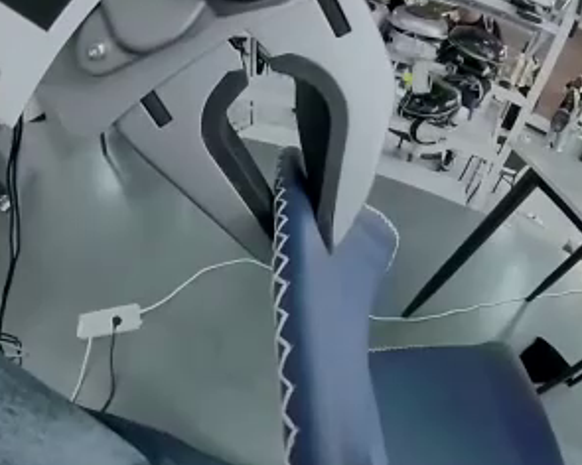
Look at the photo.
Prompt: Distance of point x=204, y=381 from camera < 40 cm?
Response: no

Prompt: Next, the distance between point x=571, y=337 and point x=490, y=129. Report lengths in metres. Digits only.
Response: 1.675

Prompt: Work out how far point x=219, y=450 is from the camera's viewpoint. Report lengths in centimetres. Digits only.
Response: 73.2

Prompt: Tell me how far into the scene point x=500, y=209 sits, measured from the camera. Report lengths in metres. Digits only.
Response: 0.697

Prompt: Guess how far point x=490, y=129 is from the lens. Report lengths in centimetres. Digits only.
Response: 204.0

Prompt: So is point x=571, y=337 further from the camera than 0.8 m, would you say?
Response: yes

